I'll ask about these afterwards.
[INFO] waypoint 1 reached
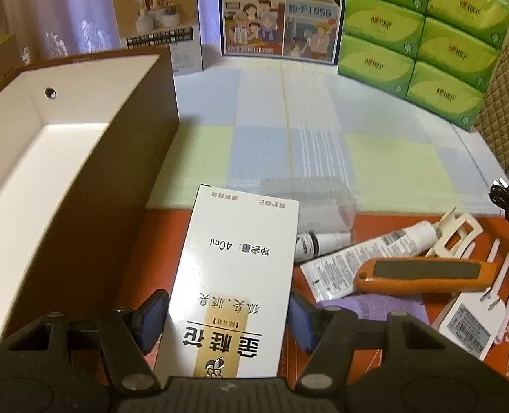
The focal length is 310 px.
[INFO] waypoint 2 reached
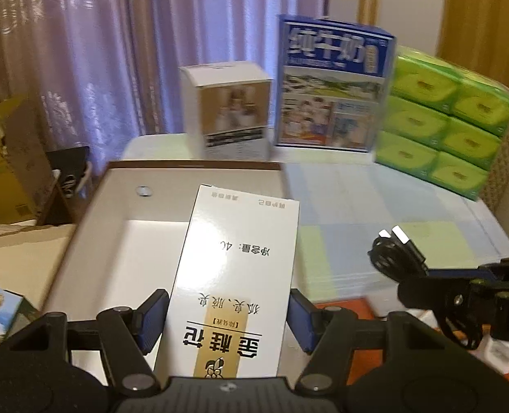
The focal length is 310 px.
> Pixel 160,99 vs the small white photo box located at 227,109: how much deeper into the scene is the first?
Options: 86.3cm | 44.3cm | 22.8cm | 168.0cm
86.3cm
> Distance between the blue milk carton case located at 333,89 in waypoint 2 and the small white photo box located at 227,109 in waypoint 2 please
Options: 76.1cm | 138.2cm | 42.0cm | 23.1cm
23.1cm
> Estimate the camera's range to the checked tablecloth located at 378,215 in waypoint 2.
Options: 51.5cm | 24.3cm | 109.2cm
51.5cm
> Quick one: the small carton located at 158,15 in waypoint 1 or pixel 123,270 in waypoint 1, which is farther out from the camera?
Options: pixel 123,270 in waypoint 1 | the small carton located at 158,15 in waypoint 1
the small carton located at 158,15 in waypoint 1
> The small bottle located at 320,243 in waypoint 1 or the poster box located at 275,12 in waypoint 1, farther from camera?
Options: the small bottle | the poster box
the poster box
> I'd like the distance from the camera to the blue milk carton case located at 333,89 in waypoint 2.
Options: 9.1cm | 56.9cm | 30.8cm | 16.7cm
56.9cm
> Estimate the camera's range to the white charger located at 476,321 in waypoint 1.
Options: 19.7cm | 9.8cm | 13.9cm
19.7cm
